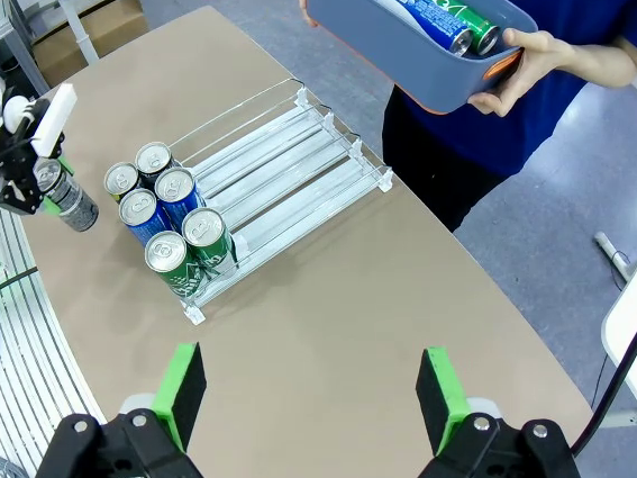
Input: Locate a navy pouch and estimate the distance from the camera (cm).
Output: Navy pouch not visible.
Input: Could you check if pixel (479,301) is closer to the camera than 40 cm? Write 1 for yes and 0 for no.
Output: 0
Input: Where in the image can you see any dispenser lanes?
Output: (283,160)
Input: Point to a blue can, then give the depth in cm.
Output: (422,6), 38.6 cm
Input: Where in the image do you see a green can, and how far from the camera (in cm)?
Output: (482,33), 38.3 cm
